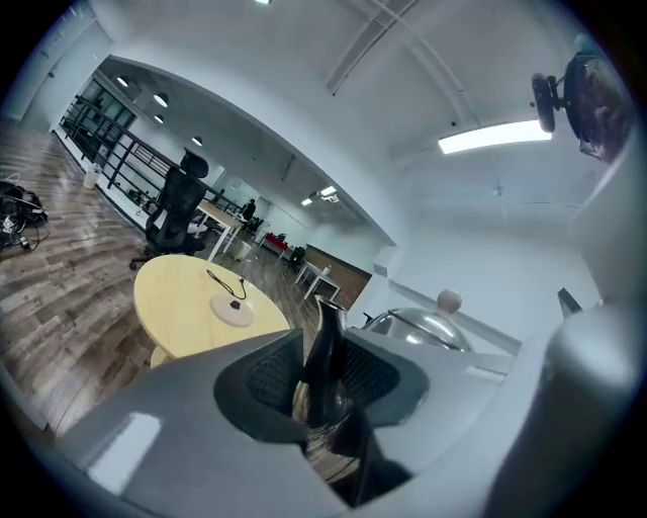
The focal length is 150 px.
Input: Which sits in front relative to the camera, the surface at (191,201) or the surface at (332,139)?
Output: the surface at (191,201)
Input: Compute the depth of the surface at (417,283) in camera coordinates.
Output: ~2.29 metres
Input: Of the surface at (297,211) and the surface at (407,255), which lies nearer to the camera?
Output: the surface at (407,255)
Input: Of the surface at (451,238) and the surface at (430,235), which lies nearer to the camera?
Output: the surface at (451,238)
